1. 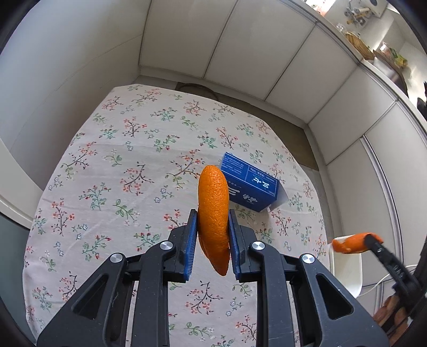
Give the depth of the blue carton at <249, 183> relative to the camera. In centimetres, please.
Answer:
24.9 cm
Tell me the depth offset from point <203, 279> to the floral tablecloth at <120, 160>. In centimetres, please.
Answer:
4.3 cm
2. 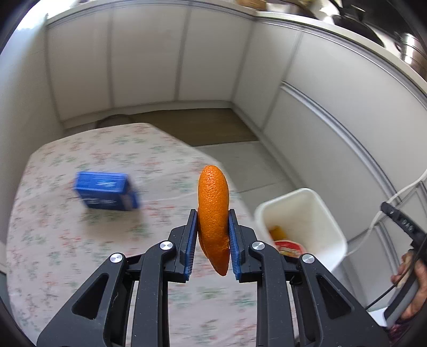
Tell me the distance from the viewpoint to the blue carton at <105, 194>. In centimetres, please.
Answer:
23.0 cm
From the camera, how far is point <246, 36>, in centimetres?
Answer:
72.4 cm
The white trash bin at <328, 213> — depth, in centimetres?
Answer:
35.5 cm
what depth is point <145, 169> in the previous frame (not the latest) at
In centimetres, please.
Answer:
25.8 cm
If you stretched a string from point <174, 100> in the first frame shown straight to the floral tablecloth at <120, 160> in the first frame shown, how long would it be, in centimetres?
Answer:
19.7 cm
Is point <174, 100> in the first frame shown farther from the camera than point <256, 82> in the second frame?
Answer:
No
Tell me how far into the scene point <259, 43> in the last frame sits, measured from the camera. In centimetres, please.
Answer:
68.8 cm
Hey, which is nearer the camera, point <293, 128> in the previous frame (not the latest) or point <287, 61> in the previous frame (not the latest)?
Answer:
Point <287, 61> in the previous frame (not the latest)
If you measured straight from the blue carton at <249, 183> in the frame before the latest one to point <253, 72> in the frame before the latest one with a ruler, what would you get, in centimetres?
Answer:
79.3 cm
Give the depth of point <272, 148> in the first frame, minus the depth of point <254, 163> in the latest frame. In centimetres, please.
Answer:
-41.3 cm
